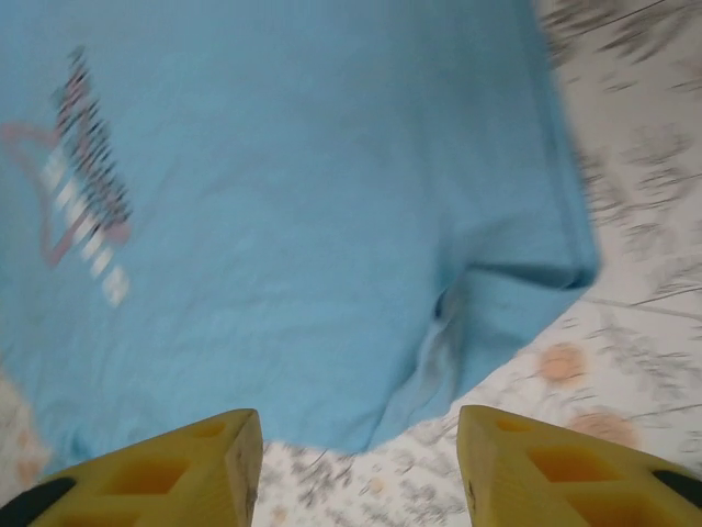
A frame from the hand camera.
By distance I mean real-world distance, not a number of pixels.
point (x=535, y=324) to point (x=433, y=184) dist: 84 mm
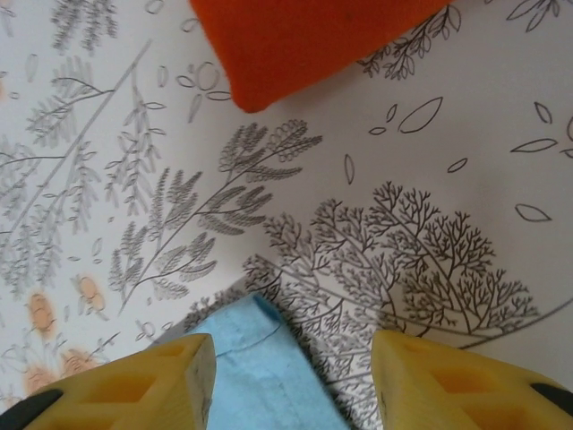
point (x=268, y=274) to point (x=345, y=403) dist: 45 mm
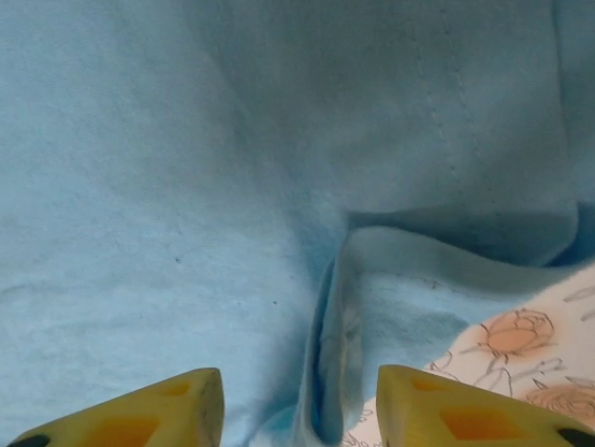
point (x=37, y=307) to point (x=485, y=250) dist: 165 mm
